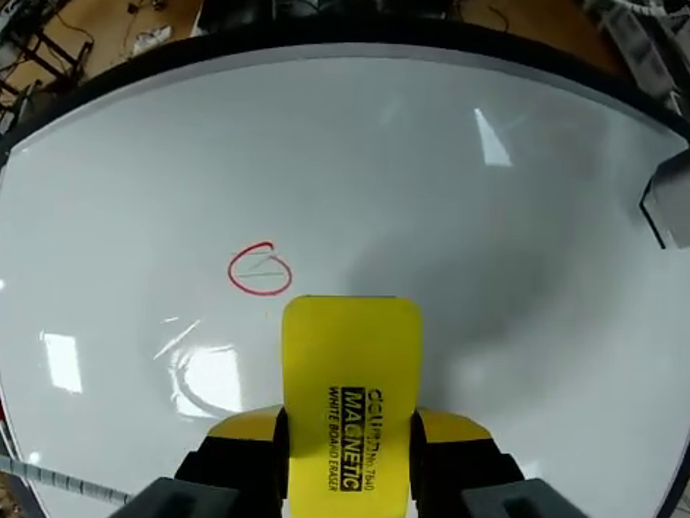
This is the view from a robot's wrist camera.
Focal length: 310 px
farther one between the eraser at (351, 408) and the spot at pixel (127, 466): the spot at pixel (127, 466)
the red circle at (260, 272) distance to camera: 171 millimeters
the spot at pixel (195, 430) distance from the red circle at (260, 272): 115 millimeters
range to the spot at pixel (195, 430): 161 millimeters
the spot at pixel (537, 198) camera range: 173 millimeters
